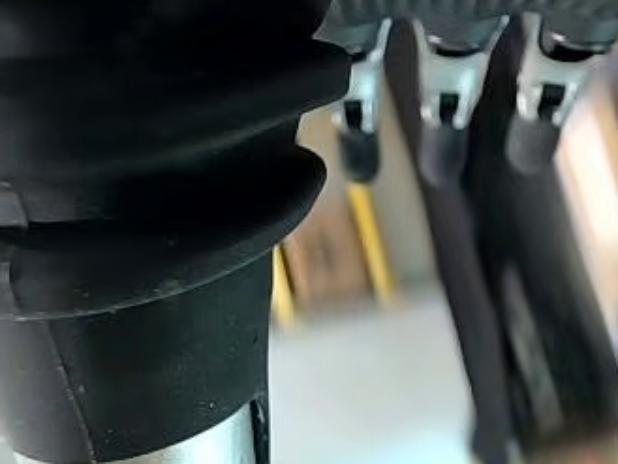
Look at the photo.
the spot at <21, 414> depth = 3.2 in
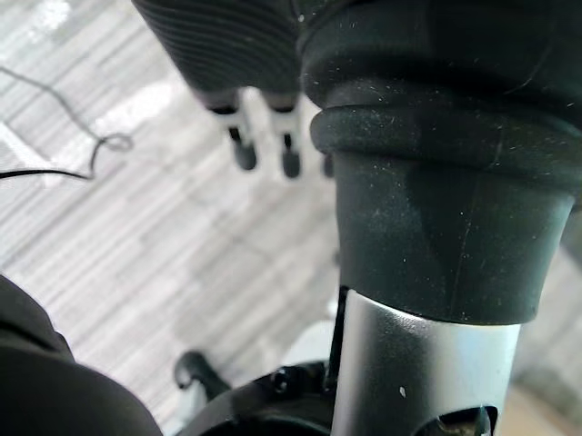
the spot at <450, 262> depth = 2.6 in
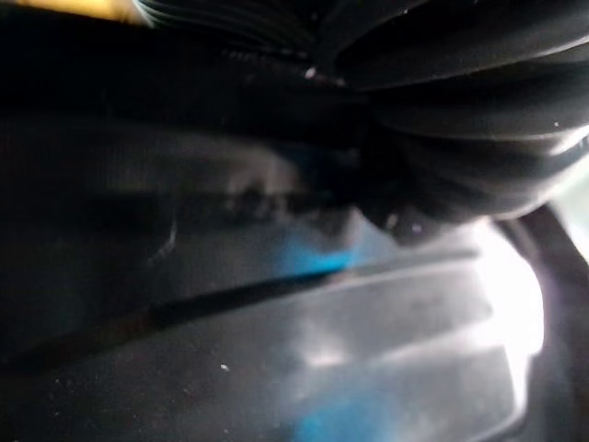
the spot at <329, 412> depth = 3.8 in
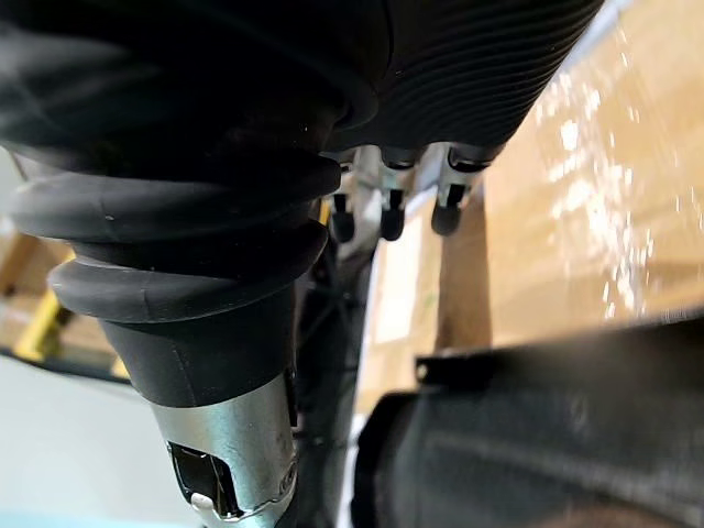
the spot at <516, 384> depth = 6.7 in
